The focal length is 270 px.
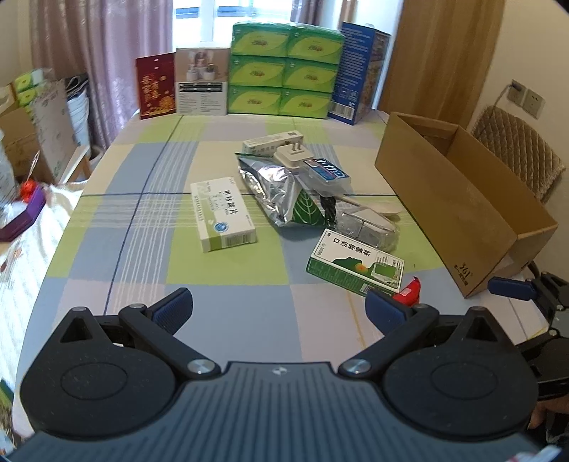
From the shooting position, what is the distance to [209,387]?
0.052 meters

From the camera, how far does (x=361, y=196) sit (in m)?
0.450

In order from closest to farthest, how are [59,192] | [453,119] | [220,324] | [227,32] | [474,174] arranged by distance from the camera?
[220,324]
[474,174]
[59,192]
[453,119]
[227,32]

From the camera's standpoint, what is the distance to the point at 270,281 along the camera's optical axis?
0.308 metres

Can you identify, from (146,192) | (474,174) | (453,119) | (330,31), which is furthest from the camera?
(453,119)

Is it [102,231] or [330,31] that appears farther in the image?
[330,31]

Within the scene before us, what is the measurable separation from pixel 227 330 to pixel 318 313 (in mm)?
101

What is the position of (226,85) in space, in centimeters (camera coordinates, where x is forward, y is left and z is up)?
(56.6, 12.7, 33.8)

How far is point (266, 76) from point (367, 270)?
1.670ft

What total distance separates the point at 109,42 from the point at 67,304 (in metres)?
1.509

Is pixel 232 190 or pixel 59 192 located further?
pixel 59 192

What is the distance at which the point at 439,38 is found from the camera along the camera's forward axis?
609mm

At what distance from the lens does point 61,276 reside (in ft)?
0.851

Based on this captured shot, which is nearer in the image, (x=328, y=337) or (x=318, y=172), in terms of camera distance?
(x=328, y=337)

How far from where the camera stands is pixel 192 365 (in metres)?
0.060

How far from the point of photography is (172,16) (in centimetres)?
100.1

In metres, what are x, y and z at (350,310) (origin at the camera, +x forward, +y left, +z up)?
(0.290, -0.082, -0.097)

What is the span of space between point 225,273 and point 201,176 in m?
0.204

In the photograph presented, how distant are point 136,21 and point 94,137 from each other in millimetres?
765

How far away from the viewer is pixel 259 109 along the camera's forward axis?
2.065ft

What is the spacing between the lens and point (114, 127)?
134.7 cm

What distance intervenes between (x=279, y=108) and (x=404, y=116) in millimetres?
319

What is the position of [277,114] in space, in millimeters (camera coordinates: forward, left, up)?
(646, 6, 289)
